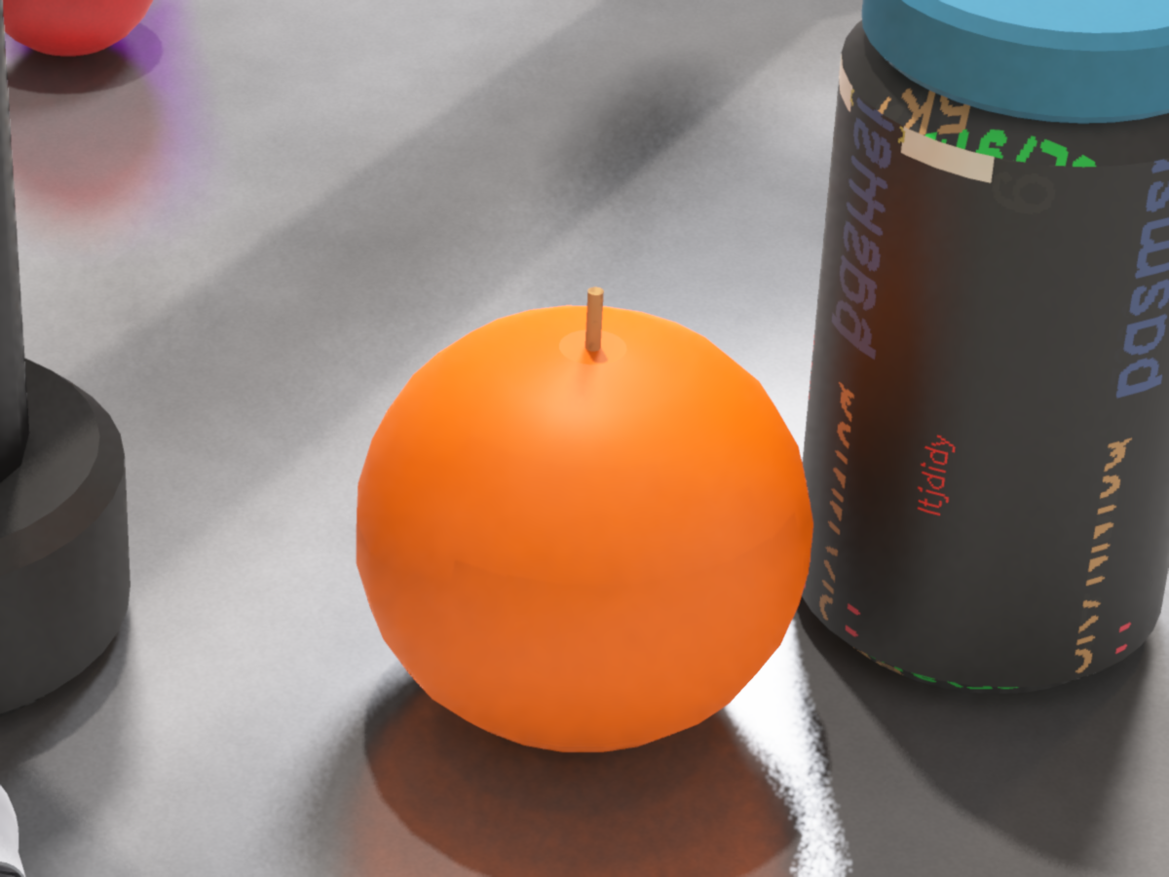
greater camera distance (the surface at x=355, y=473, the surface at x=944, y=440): surface at x=355, y=473
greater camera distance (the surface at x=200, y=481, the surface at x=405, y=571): surface at x=200, y=481
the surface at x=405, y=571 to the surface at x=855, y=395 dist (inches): 3
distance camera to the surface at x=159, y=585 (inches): 22
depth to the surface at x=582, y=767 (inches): 20
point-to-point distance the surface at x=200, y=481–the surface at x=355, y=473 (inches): 1
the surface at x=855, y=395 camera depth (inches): 20
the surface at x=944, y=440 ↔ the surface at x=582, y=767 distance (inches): 3
